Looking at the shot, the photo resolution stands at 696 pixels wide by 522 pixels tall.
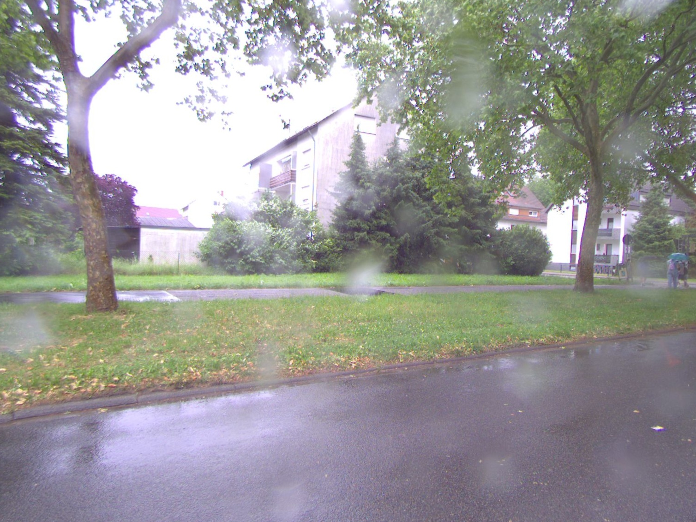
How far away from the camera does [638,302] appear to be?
13.6 metres

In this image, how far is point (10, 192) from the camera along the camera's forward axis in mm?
17434

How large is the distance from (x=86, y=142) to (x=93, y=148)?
7.7 inches

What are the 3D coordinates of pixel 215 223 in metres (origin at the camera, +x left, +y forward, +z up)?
(7.12, 24.29, 1.95)

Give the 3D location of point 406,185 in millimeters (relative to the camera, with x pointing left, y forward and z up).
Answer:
(-3884, 30547, 4879)

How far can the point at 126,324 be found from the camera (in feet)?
23.5

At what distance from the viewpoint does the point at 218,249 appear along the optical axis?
78.9 ft

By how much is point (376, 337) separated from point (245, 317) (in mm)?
2599

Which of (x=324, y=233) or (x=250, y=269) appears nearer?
(x=250, y=269)

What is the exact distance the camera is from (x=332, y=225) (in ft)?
99.0

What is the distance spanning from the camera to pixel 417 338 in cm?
727

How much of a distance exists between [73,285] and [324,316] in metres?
7.39

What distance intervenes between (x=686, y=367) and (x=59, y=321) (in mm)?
9377

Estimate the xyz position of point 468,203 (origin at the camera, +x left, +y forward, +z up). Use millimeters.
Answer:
(-8905, 33715, 4061)

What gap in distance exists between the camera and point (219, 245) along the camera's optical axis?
23.8m

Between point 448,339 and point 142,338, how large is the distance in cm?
463

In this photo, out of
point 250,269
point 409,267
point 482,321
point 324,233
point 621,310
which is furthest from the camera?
point 409,267

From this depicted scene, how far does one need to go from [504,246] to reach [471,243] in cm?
402

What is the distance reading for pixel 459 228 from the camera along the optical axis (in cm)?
3329

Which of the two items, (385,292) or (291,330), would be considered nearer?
(291,330)

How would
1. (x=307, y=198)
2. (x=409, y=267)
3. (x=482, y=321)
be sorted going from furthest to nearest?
(x=307, y=198) → (x=409, y=267) → (x=482, y=321)

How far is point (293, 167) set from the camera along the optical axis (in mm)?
37394

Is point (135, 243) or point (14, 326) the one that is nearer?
point (14, 326)
